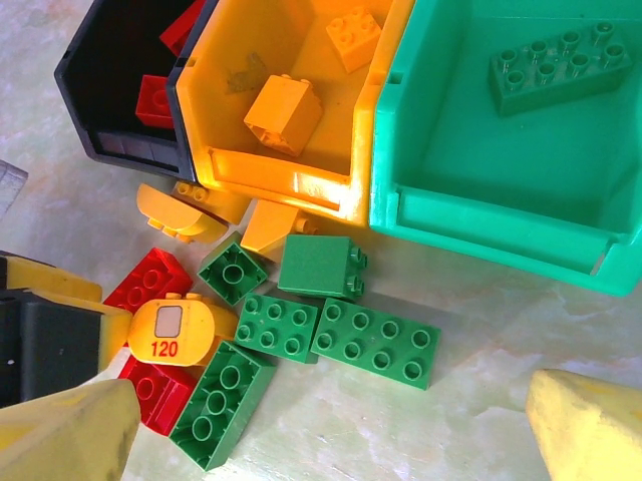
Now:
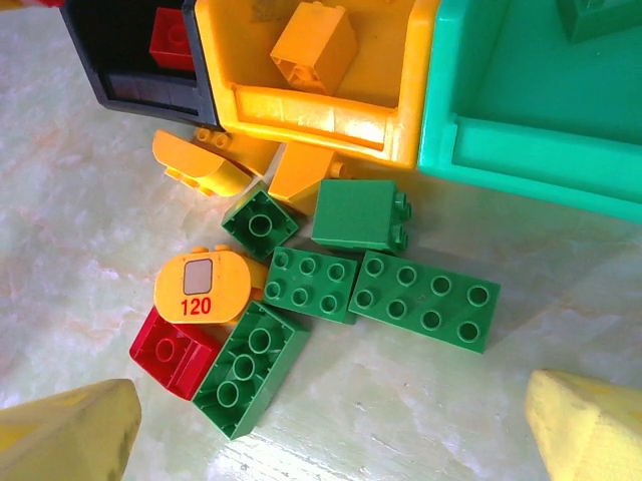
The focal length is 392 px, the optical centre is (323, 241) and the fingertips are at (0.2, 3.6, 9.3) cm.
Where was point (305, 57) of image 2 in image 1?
[274, 125]
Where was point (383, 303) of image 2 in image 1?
[340, 345]
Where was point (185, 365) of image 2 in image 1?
[163, 402]
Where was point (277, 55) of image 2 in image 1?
[249, 121]
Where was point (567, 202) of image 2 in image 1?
[492, 259]
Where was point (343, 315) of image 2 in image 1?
[305, 356]
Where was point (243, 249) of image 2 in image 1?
[216, 295]
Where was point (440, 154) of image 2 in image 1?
[387, 216]
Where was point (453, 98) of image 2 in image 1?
[394, 171]
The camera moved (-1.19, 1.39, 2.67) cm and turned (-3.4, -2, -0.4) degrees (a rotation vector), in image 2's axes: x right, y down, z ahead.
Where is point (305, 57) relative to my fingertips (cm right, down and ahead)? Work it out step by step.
Match in image 1: (274, 125)
Lens distortion: small
With the camera's turn undone = (274, 125) rotated by (3.4, 2, 0.4) degrees = (288, 99)
Parallax in y = 99 - 57 = 42 px
Pixels from centre = 99 - 241 = -142 px
Depth = (focal length * move down - pixels from centre * move ahead) / parallax = (392 * 1.39 - (-142) * 2.67) / 42 = (544.88 - (-379.14)) / 42 = 924.02 / 42 = 22.0 cm
Right of the camera = (x - centre x) * depth / focal length = (305 - 323) * 22.0 / 392 = -1.0 cm
Down from the camera = (y - centre y) * depth / focal length = (57 - 241) * 22.0 / 392 = -10.3 cm
From the fingertips = (right, down, depth) - fingertips = (-1.0, -10.3, 22.0) - (0.2, 3.6, 9.3) = (-1.2, -13.9, 12.7) cm
Between the fingers? no
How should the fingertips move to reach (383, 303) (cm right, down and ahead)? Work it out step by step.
Match in image 1: (340, 345)
Lens distortion: small
With the camera's turn undone = (340, 345) rotated by (3.4, 2, 0.4) degrees = (353, 321)
Parallax in x = 353 - 383 = -30 px
Pixels from centre = 353 - 323 = 30 px
Depth = (focal length * move right - pixels from centre * move ahead) / parallax = (392 * (-1.19) - 30 * 2.67) / (-30) = (-466.48 - 80.1) / (-30) = -546.58 / (-30) = 18.2 cm
Right of the camera = (x - centre x) * depth / focal length = (383 - 323) * 18.2 / 392 = 2.8 cm
Down from the camera = (y - centre y) * depth / focal length = (303 - 241) * 18.2 / 392 = 2.9 cm
From the fingertips = (right, down, depth) - fingertips = (2.8, 2.9, 18.2) - (0.2, 3.6, 9.3) = (2.6, -0.7, 8.9) cm
Between the fingers? no
